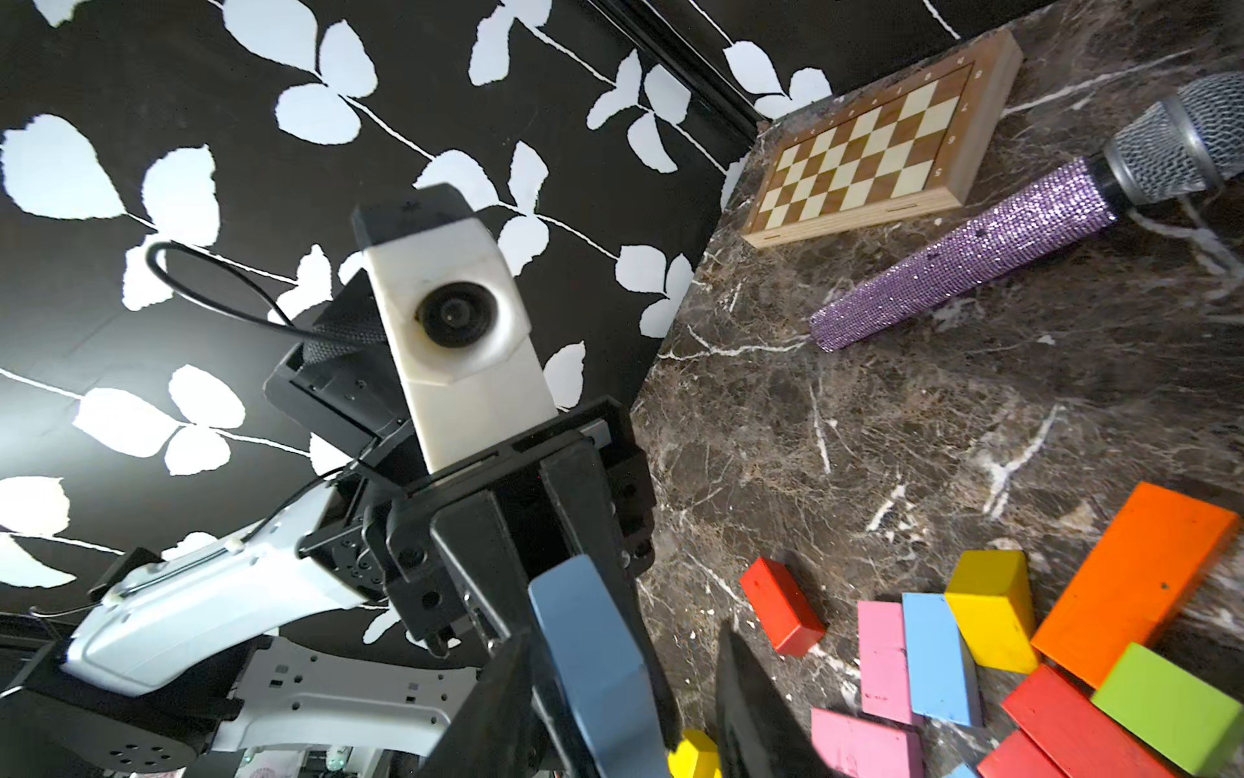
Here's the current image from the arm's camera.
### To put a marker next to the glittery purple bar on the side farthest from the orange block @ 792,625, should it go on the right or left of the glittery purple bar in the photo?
Right.

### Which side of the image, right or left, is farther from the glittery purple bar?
Left.

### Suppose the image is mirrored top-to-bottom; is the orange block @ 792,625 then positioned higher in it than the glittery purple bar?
Yes.

